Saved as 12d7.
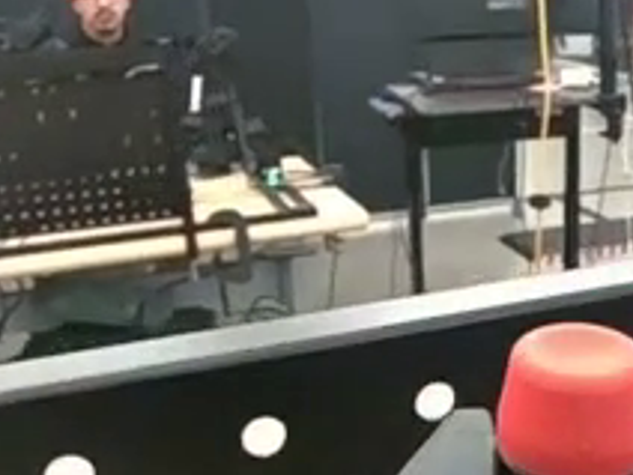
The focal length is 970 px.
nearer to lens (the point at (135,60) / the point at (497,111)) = The point at (135,60).
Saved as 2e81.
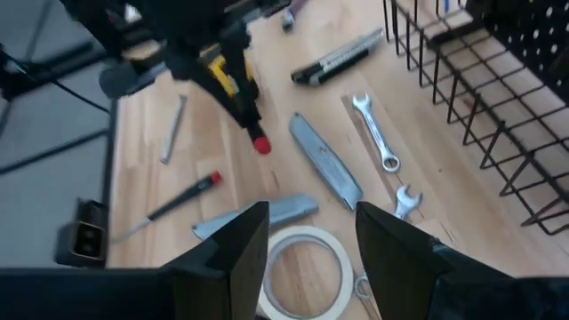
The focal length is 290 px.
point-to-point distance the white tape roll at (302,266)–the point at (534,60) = 0.34 m.
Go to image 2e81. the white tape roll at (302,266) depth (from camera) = 0.30 m.
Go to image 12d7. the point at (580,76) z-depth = 2.55 m.
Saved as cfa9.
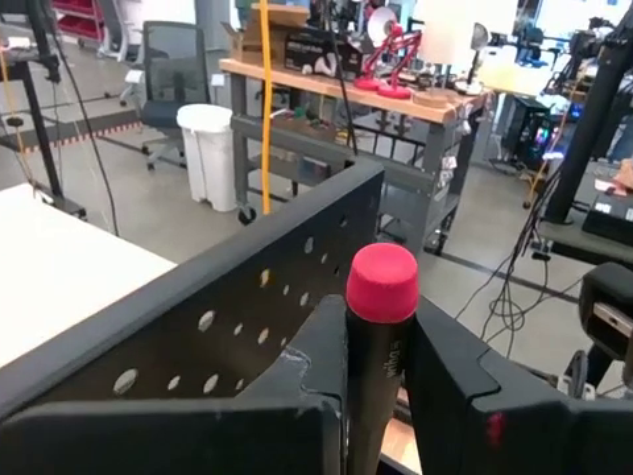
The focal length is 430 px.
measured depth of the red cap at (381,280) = 0.09 m.
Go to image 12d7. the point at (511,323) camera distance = 0.14 m.
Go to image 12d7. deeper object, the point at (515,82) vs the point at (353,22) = The point at (353,22).
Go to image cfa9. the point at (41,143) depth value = 2.46 m.
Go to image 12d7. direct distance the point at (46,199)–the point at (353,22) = 1.77 m.
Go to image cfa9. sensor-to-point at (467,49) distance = 1.74 m.
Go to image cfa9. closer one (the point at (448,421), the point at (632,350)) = The point at (448,421).
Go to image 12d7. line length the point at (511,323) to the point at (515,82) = 2.48 m.
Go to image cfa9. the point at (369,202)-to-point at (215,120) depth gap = 2.60 m.
